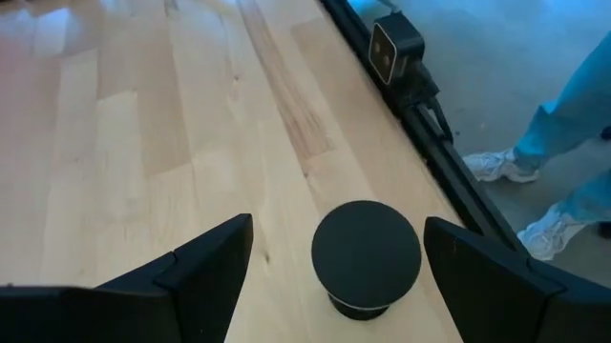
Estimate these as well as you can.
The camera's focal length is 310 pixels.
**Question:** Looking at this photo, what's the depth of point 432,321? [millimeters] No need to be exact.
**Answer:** 201 millimeters

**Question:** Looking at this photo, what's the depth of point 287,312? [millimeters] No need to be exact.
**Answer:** 215 millimeters

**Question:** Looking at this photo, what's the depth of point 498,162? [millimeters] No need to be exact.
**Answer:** 1055 millimeters

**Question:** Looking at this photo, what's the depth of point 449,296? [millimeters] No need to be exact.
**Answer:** 90 millimeters

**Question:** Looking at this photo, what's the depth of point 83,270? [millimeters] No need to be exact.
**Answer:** 251 millimeters

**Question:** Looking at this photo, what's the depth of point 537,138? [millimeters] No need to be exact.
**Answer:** 962 millimeters

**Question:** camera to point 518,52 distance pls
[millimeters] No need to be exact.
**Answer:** 1353 millimeters

